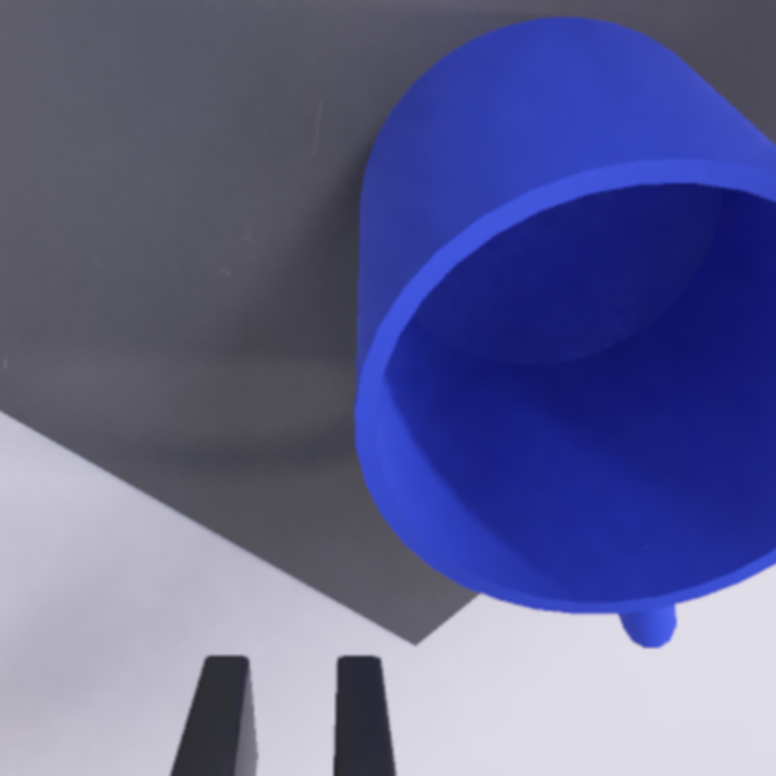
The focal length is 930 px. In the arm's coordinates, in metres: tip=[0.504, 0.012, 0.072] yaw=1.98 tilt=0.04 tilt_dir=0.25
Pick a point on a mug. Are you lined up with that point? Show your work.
Mug: pixel (606, 331)
Where the gripper would land: (324, 364)
Gap right in the image ≈ 0.065 m
Gap up in the image ≈ 0.011 m
Image right, in the arm's axes = (cos(yaw), sin(yaw)) = (cos(1.98), sin(1.98)) = (-0.398, 0.917)
Image up, in the arm's axes = (-sin(yaw), cos(yaw)) = (-0.917, -0.398)
Move = gap right × image right + gap up × image up = 0.065 × (-0.398, 0.917) + 0.011 × (-0.917, -0.398) = (-0.036, 0.055) m
Target = tip + move = (0.504, 0.012) + (-0.036, 0.055) = (0.468, 0.067) m
Distance to move = √((-0.036)² + 0.055²) = 0.066 m
Lined up (within 0.02 m)? 0.066 ≥ 0.02, so no
